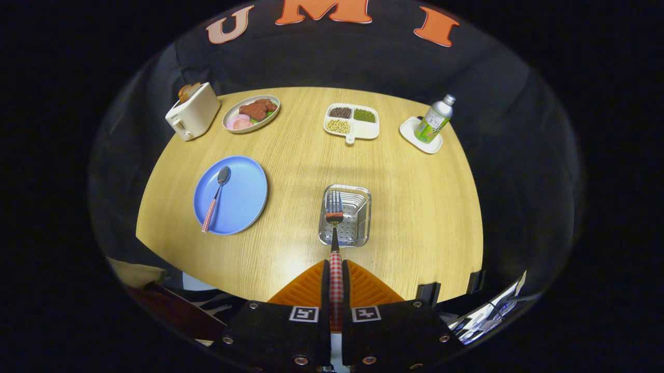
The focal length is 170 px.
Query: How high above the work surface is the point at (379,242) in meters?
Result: 0.000 metres
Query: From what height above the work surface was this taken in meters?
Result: 0.336 metres
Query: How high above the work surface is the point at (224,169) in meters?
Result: 0.020 metres
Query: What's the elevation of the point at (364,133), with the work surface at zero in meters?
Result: 0.016 metres
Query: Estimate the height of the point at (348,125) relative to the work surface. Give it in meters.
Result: 0.016 metres
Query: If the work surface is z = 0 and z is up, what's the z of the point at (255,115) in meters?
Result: 0.024 metres
